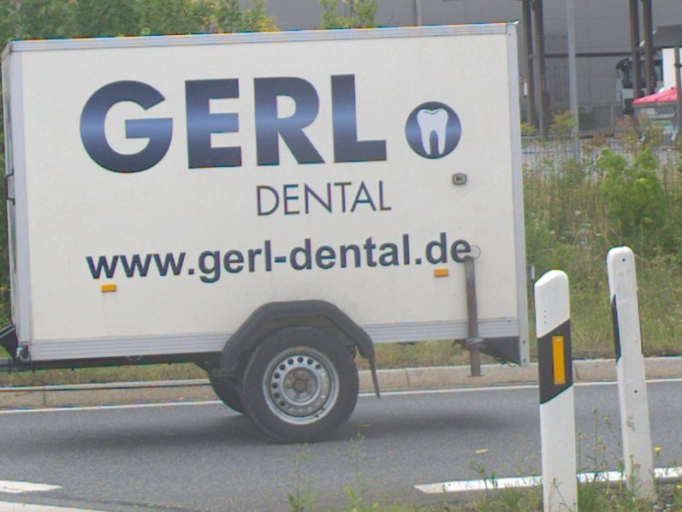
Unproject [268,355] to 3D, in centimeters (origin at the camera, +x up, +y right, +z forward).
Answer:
(-53, -39, 1561)

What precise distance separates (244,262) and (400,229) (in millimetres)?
820

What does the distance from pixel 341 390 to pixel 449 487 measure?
2282mm

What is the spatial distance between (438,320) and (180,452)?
4.92ft

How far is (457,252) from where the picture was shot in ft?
49.3

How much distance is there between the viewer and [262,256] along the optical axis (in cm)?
1489

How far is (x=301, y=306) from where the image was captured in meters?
14.9

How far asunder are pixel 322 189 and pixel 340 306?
61cm

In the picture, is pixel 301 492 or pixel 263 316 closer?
pixel 301 492

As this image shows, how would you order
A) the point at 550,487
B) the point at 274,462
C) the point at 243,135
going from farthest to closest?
the point at 243,135, the point at 274,462, the point at 550,487

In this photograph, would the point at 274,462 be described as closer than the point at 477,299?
Yes

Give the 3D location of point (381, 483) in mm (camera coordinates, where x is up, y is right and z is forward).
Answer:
(-989, 177, 12888)

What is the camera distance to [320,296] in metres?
14.9

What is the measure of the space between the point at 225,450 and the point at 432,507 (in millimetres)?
3045

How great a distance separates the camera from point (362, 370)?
1477cm

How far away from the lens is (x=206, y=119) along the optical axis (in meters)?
14.8

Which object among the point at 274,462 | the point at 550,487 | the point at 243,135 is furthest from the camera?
the point at 243,135

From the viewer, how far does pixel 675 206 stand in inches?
1271

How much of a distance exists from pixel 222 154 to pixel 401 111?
942mm

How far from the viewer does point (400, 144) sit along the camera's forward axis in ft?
49.1

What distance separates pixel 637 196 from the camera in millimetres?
32375

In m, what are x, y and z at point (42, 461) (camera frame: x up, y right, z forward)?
(-0.99, -1.46, 14.35)

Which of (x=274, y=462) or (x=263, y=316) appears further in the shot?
(x=263, y=316)
